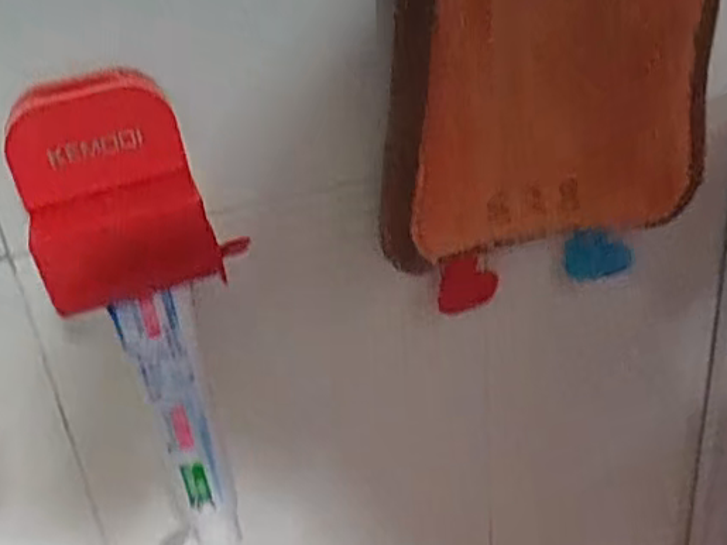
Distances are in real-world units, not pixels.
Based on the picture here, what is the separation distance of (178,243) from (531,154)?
164 millimetres

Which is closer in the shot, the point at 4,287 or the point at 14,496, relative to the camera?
the point at 4,287

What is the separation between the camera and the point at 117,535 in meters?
0.391

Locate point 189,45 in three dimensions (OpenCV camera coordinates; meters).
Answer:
(-0.053, -0.070, 0.252)

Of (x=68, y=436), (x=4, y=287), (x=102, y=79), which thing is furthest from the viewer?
(x=68, y=436)

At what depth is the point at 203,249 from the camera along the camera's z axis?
29.3cm

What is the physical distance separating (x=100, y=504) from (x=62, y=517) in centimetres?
1.7

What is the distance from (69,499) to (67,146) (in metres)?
0.180

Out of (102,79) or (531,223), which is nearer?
(102,79)

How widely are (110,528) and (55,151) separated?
0.199m

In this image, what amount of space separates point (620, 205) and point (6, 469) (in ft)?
0.993

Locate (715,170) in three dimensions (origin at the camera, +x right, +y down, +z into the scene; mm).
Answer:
(177, -51, 415)

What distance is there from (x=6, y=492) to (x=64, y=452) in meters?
0.031

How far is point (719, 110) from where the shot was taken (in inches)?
15.64

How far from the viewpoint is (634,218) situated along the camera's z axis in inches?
15.65

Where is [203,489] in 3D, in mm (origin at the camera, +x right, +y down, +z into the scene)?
(-61, 84, 315)

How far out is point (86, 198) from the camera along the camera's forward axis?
28.3 centimetres

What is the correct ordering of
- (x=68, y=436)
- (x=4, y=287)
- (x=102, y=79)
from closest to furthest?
(x=102, y=79), (x=4, y=287), (x=68, y=436)

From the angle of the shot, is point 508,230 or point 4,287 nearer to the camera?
point 4,287

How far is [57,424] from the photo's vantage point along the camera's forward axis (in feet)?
1.158

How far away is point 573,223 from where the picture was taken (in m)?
0.387

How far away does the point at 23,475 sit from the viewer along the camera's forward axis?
1.177 feet

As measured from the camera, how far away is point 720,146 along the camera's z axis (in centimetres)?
40.6
